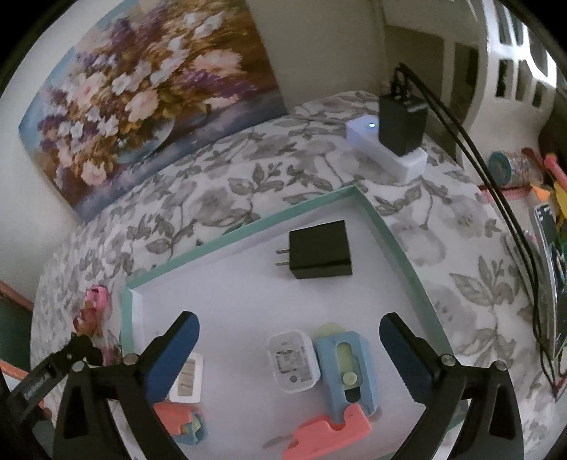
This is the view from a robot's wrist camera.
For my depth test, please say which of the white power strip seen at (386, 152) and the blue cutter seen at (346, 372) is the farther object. white power strip
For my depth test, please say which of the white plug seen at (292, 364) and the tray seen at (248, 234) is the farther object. tray
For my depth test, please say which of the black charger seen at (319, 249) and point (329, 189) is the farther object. point (329, 189)
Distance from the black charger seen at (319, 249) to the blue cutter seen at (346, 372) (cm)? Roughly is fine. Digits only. 10
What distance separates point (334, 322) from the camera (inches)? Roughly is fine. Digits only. 7
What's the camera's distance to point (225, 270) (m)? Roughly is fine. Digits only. 0.22
